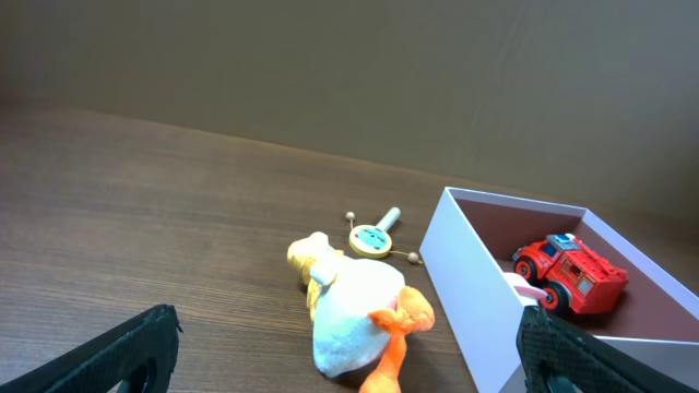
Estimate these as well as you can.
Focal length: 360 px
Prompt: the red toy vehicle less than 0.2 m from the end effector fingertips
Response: no

